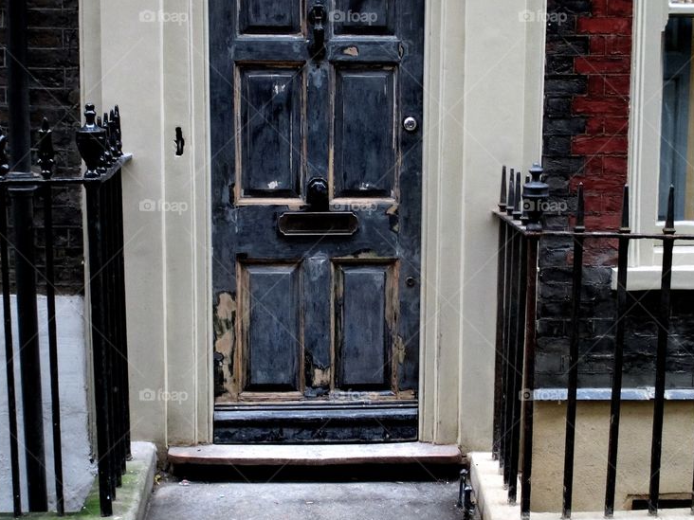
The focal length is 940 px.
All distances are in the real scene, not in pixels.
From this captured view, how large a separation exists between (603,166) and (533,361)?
131 centimetres

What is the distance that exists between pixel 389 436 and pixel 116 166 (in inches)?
74.5

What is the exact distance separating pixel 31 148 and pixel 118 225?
0.62 m

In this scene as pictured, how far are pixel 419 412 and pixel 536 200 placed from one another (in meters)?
1.51

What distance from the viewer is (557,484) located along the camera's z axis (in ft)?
15.2

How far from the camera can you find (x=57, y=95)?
4314 millimetres

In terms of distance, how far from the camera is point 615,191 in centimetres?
449

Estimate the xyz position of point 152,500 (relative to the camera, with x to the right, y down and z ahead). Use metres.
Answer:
(-0.89, 1.10, 4.27)

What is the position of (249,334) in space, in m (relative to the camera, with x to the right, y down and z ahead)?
(-0.48, 0.37, 4.63)

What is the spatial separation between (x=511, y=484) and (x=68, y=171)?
2431 mm

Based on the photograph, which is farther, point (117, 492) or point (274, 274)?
point (274, 274)

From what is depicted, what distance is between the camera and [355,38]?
14.7 feet

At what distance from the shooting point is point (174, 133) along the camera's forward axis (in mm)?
4387

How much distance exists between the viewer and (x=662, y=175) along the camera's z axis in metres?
4.67

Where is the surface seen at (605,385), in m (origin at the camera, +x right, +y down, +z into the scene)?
(1.27, 0.62, 4.62)

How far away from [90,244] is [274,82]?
1.40 m

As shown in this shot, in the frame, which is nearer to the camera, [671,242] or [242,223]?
[671,242]

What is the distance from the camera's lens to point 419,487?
176 inches

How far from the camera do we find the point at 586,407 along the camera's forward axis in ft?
15.1

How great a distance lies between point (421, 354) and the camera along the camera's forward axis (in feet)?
15.2
